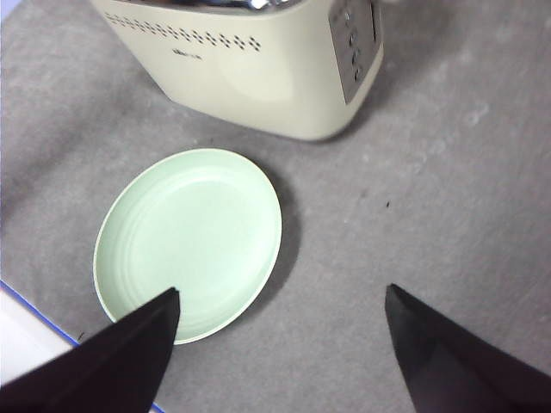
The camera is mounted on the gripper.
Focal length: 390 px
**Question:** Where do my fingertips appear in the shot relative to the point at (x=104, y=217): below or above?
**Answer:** Below

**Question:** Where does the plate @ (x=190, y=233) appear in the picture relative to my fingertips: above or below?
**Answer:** Above

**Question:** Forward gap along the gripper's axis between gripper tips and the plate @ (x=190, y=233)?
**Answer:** Approximately 261 millimeters

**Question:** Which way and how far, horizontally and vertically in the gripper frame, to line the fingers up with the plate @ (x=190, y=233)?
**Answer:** 96 millimeters left, then 101 millimeters down

